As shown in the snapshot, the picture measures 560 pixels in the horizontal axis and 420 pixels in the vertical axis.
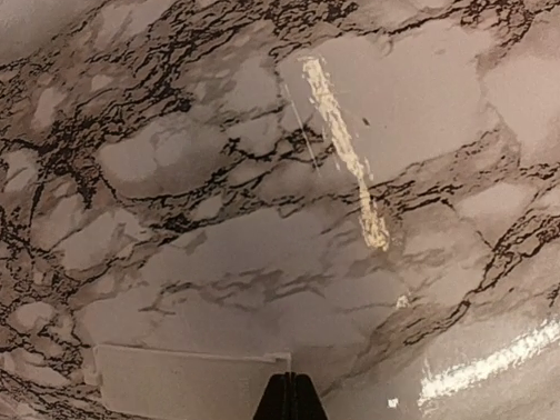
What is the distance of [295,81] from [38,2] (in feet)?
0.350

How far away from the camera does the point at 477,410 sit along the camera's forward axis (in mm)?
92

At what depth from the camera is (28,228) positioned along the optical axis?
0.356 feet

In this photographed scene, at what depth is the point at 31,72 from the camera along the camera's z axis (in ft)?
0.353

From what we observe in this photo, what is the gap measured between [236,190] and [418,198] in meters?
0.048

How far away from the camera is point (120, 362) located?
0.345 feet

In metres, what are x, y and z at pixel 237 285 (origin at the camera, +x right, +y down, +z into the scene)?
(-0.012, 0.020, 0.100)

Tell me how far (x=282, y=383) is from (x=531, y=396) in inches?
3.15

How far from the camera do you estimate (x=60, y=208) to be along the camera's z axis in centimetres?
10.7

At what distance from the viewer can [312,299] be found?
0.098 metres

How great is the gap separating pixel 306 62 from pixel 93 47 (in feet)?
0.229

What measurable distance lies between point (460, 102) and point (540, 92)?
0.028m

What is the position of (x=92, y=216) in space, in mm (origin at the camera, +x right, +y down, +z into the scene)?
(-57, 2, 105)

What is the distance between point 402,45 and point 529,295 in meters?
0.080

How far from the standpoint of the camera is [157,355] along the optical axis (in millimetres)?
103

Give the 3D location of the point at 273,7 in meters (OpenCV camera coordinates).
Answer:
(-0.002, -0.058, 0.097)

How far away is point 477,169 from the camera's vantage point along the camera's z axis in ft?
0.300

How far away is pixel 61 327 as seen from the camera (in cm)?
10.8
